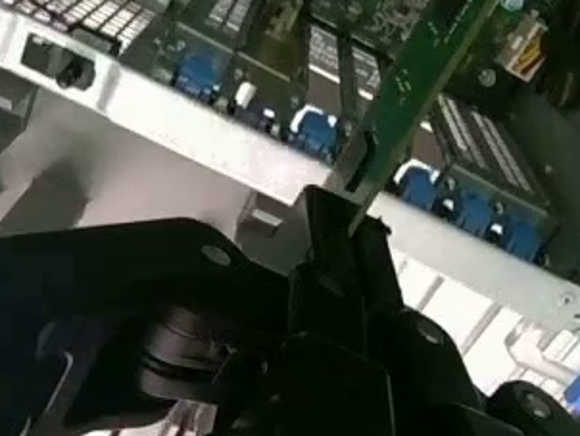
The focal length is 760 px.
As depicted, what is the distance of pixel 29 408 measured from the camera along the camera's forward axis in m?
0.074

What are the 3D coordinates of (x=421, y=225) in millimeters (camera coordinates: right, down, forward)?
(39, 3, 227)

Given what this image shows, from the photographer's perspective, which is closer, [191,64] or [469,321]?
[191,64]

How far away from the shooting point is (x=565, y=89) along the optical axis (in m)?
0.299

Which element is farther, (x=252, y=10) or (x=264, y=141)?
(x=252, y=10)

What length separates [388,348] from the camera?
127mm

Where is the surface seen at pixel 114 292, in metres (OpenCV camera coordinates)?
(-0.023, 0.010, 0.098)

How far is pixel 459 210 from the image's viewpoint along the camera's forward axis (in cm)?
25.8

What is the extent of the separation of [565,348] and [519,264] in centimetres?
7.9

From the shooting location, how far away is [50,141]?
397 millimetres

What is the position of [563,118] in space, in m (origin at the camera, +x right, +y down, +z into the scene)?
(0.110, -0.040, 0.311)

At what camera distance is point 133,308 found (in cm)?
9.9

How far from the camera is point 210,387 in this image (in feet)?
0.370

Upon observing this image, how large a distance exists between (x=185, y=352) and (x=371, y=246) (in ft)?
0.174

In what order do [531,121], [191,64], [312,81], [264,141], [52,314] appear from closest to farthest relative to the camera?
[52,314] → [264,141] → [191,64] → [312,81] → [531,121]

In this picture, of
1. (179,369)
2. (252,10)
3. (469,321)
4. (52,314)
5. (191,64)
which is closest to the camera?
(52,314)

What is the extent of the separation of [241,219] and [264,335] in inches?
11.43

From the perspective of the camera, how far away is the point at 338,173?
0.567 ft

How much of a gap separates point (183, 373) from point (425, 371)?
3.8 cm

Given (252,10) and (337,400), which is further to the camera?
(252,10)

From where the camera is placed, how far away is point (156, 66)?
24.7 cm

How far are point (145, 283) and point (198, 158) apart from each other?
12.0 centimetres

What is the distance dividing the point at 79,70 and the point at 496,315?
0.305 m
